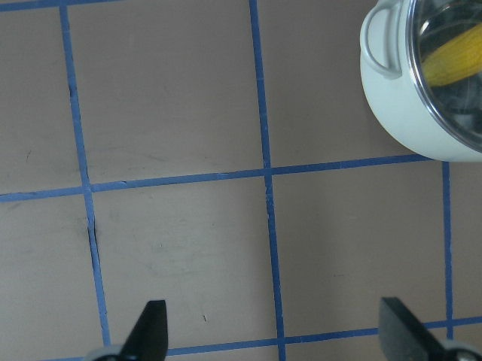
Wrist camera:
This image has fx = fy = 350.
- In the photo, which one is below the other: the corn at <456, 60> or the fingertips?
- the fingertips
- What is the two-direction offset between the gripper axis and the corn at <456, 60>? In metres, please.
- right 0.213 metres, up 0.163 metres
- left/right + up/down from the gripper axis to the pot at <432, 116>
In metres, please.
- right 0.167 metres, up 0.101 metres
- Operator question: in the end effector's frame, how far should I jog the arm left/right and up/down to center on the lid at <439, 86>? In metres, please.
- right 0.215 metres, up 0.142 metres
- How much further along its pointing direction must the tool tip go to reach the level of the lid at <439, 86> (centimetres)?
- 25.7 centimetres
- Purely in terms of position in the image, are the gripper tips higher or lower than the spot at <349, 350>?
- higher
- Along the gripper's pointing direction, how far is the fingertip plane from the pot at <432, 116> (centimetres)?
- 17.9 centimetres
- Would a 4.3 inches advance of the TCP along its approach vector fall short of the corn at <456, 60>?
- yes
